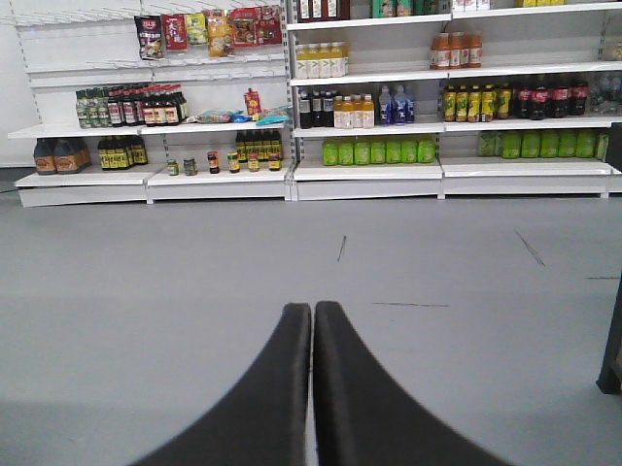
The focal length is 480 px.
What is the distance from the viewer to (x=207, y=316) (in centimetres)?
180.7

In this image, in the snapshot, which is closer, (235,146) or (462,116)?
(462,116)

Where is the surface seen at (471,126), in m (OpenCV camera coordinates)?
(0.901, -0.519, 2.687)

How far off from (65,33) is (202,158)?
3.735 ft

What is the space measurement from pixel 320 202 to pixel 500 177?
3.364 feet

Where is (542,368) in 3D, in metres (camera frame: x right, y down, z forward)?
(0.690, 0.442, 1.439)

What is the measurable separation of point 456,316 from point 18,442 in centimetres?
138.6

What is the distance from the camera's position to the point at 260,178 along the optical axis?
2886 millimetres

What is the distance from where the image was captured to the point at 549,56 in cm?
279.5

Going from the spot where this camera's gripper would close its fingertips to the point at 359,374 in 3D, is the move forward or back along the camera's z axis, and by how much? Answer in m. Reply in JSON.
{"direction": "back", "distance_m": 0.037}

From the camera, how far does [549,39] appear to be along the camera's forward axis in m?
2.755

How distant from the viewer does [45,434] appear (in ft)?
4.325

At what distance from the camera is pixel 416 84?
296.4 centimetres

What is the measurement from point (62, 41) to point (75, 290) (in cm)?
187.2

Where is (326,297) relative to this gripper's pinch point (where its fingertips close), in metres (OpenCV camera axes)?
(0.063, 0.275, 1.753)

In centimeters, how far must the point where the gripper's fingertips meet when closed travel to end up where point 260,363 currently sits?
3.4

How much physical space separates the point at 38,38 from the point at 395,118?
2.321 meters

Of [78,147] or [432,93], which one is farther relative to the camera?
[78,147]

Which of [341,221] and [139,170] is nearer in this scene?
[341,221]

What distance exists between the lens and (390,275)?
201.2 cm

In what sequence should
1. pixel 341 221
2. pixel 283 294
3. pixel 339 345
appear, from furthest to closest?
pixel 341 221
pixel 283 294
pixel 339 345

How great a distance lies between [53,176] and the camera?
3.170 m

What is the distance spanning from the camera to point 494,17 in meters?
2.739

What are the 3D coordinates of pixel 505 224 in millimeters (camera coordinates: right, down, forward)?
(979, 25, 2414)

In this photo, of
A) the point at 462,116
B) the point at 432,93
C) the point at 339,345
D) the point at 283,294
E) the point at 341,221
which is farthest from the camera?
the point at 432,93

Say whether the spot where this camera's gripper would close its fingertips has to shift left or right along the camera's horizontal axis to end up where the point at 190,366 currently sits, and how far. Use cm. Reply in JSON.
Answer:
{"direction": "left", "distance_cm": 38.3}

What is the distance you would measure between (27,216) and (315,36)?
6.756 feet
